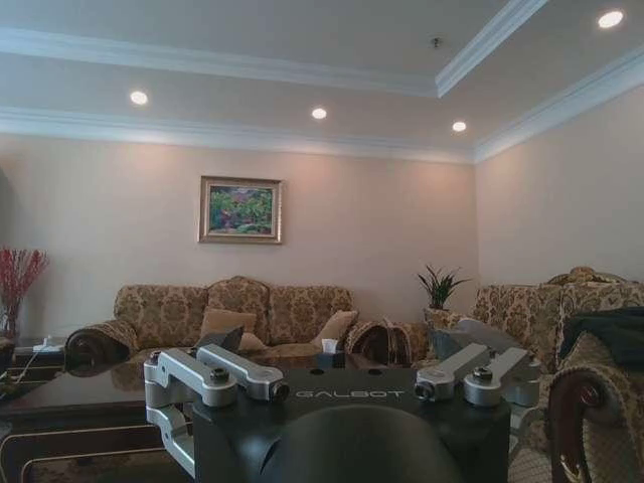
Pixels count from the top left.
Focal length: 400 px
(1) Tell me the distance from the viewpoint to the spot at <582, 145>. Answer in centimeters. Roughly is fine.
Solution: Roughly 312 centimeters.
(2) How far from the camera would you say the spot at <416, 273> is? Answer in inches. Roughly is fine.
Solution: Roughly 164 inches.
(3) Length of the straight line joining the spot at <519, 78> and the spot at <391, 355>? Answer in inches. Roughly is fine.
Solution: Roughly 92 inches.
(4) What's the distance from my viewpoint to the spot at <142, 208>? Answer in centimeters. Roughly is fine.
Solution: Roughly 365 centimeters.
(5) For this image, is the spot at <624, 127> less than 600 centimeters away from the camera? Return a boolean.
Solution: True
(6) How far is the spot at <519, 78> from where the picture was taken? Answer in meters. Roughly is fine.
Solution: Roughly 3.01 meters.
